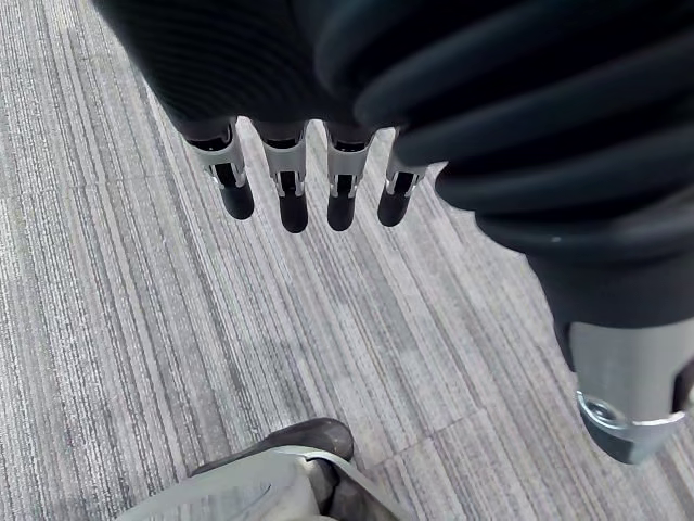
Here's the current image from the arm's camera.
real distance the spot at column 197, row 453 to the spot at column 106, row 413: 10.2 cm
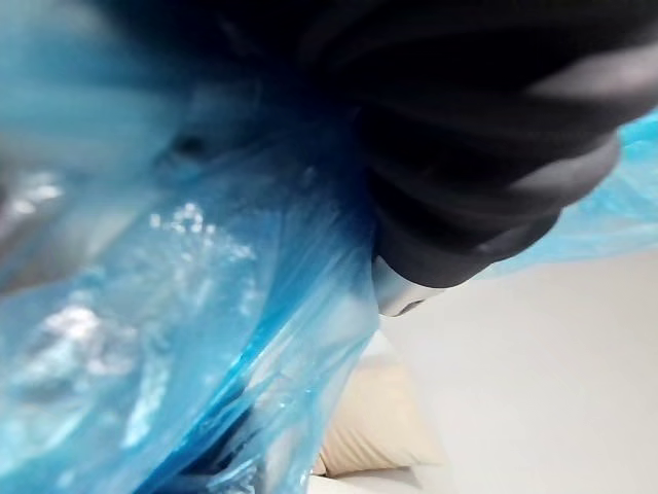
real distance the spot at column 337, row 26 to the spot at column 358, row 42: 0.6 cm
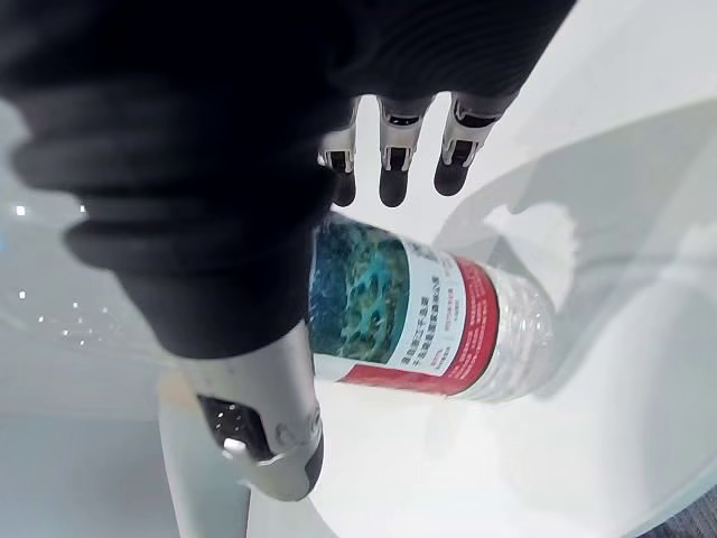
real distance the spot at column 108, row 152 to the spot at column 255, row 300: 3.0 cm
